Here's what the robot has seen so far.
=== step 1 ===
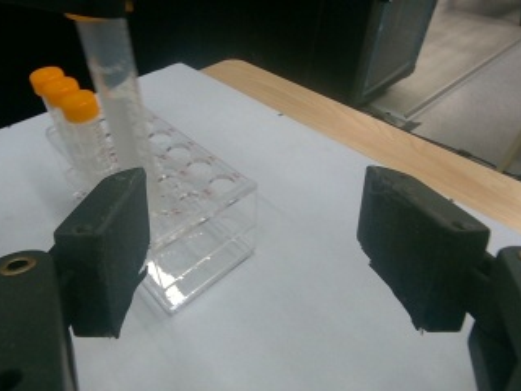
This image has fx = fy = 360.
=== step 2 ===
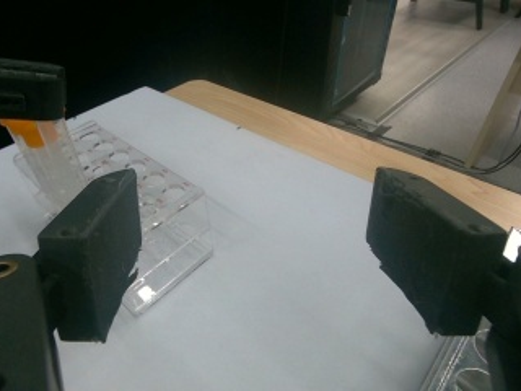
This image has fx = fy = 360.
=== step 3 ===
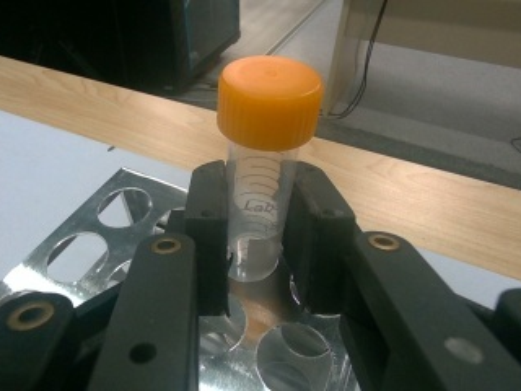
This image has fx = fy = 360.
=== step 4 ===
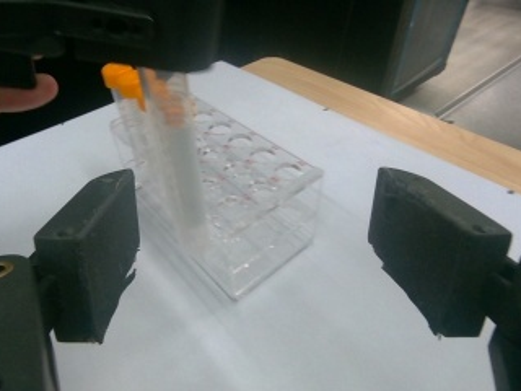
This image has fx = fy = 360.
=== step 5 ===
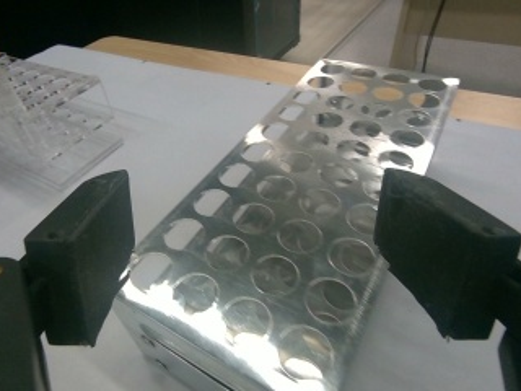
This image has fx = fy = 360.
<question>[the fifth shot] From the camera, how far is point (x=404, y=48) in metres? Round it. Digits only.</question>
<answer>1.5</answer>
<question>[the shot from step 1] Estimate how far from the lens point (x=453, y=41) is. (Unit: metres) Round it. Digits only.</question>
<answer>2.5</answer>
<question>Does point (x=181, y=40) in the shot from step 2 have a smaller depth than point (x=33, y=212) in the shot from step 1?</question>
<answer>No</answer>
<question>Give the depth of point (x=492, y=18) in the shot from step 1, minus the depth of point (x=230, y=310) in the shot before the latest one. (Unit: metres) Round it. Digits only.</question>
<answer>2.6</answer>
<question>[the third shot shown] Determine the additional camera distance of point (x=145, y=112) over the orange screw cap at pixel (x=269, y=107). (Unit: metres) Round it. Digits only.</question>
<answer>0.3</answer>
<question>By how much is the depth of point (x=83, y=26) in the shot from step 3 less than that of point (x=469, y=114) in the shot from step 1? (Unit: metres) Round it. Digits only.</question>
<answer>0.6</answer>
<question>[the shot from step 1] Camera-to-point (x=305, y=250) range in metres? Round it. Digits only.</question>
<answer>0.3</answer>
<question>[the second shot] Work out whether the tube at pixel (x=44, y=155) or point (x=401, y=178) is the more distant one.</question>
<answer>tube at pixel (x=44, y=155)</answer>
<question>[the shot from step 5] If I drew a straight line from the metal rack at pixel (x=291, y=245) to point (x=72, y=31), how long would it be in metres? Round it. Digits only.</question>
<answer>1.5</answer>
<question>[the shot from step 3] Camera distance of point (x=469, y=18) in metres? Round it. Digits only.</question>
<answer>1.1</answer>
